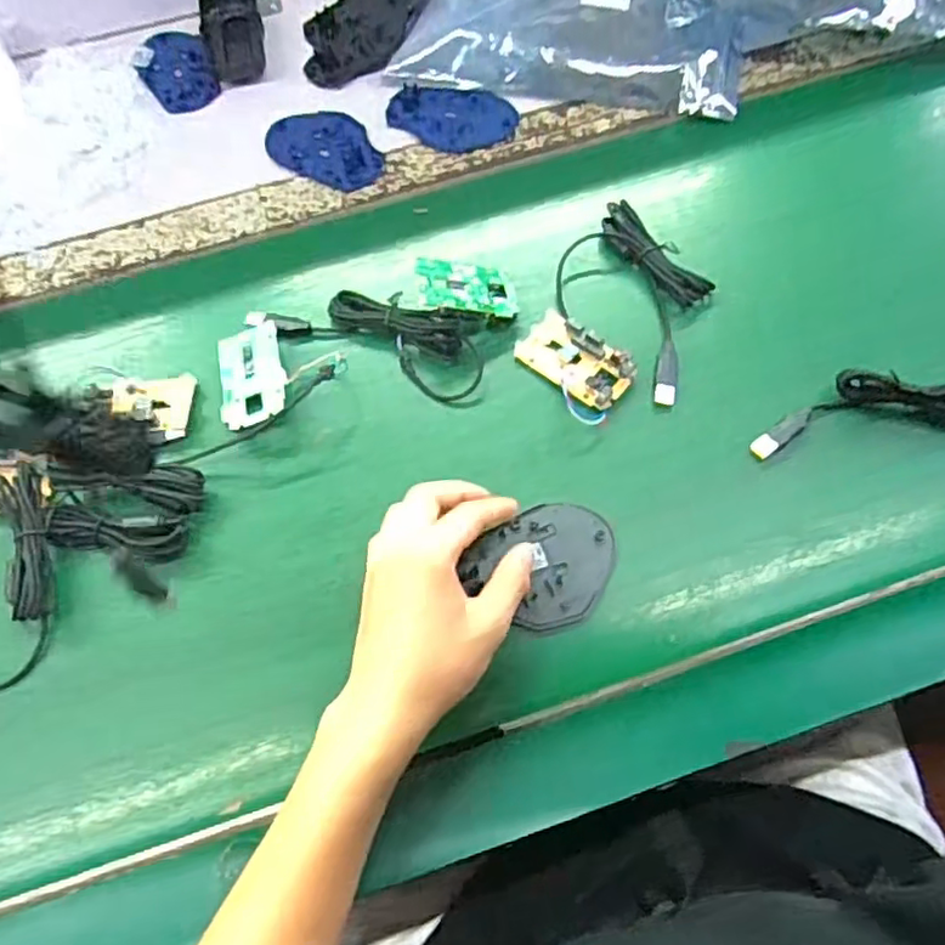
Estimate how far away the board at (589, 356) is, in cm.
52.2
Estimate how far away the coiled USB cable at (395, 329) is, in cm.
52.5
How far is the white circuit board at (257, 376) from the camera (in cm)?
50.9
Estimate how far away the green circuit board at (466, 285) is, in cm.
51.9
